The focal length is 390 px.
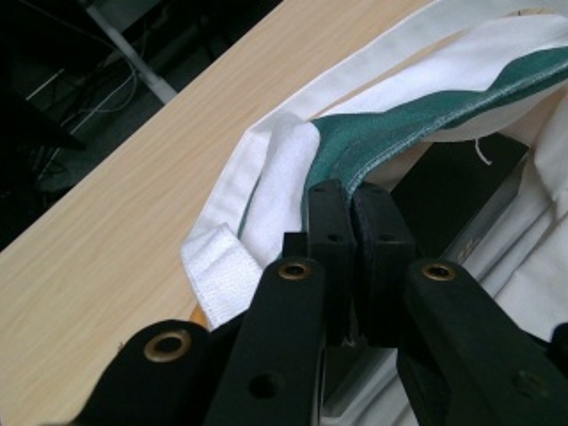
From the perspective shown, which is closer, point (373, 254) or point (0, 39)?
point (373, 254)

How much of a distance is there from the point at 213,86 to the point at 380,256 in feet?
1.337

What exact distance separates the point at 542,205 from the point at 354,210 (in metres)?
0.189

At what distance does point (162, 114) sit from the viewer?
1.497ft

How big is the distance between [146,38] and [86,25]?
26.7cm

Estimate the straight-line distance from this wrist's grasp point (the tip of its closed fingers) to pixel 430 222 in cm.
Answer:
11.1

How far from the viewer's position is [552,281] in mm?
196

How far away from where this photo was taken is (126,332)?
1.059ft

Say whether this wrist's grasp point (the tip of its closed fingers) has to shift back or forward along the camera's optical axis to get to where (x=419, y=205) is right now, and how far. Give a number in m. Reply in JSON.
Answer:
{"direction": "forward", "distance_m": 0.101}

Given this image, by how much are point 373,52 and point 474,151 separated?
8.5cm

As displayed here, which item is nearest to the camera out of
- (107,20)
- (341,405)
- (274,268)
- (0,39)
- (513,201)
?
(274,268)

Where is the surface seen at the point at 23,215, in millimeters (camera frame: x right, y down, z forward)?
(-902, 9, 1426)

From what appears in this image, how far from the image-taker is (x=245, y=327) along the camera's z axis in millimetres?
62

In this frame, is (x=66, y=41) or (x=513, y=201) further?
(x=66, y=41)

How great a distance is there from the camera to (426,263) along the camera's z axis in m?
0.077

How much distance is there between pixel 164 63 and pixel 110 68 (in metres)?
0.329

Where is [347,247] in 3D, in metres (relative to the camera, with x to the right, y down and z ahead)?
(0.014, 0.008, 0.083)

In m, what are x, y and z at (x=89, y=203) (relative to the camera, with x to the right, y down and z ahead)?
(-0.205, -0.010, 0.428)

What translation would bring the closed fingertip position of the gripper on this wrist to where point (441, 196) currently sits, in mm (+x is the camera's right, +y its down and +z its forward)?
(68, -11, 98)

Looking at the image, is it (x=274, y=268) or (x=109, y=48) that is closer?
(x=274, y=268)

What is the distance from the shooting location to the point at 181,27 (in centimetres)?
187.8

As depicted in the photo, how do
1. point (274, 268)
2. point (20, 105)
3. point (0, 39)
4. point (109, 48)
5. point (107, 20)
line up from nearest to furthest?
point (274, 268) < point (20, 105) < point (107, 20) < point (0, 39) < point (109, 48)

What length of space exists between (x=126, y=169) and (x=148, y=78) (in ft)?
4.541

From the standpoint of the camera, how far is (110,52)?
1866 millimetres

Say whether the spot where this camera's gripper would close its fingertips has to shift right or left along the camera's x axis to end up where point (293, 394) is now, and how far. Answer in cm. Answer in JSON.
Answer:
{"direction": "left", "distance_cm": 1.9}

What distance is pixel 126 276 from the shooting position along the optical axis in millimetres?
354

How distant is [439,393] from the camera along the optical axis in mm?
65
